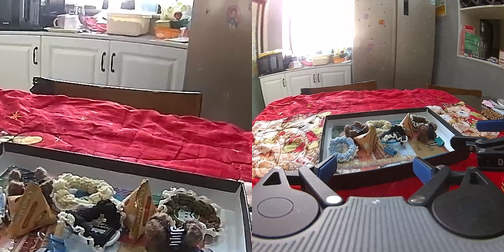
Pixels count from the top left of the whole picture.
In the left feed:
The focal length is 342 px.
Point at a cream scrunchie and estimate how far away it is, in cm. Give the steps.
Pixel: (82, 188)
Opposite edges: (52, 192), (114, 192)
Span in pixels = 114 - 52 = 62 px
True span ≈ 6.7 cm
Distance from the camera = focal length × true span / span in pixels = 342 × 6.7 / 62 = 37.0 cm
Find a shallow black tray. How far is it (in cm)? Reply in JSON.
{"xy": [246, 231], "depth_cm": 31.6}
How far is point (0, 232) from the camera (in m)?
0.326
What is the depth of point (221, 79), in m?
1.373
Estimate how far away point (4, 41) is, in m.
1.971
